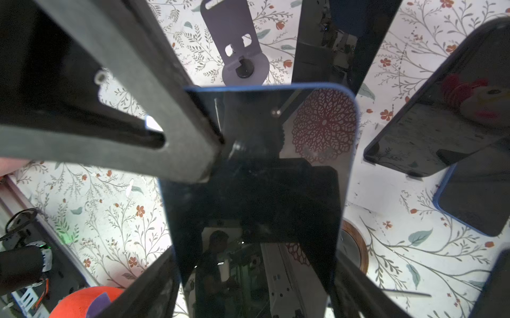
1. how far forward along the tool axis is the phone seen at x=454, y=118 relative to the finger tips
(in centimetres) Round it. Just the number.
8
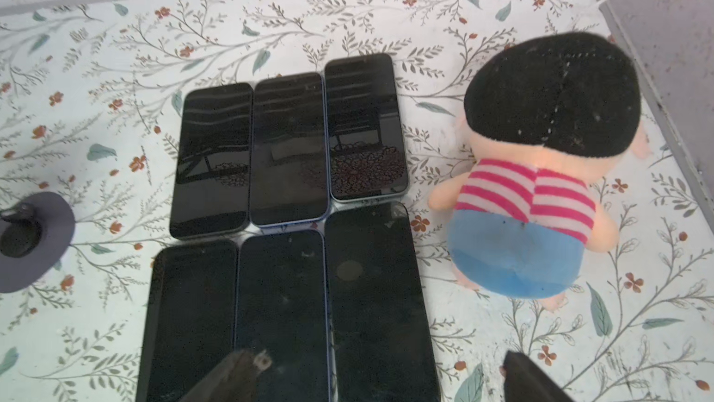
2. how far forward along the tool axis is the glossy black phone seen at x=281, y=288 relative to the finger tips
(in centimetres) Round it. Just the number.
13
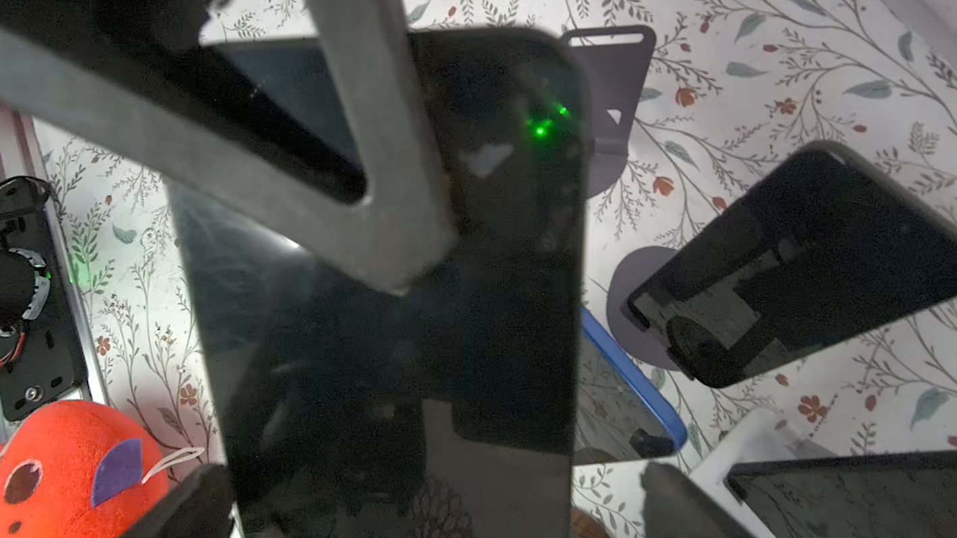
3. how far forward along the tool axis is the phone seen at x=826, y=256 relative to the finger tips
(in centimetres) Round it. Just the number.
10
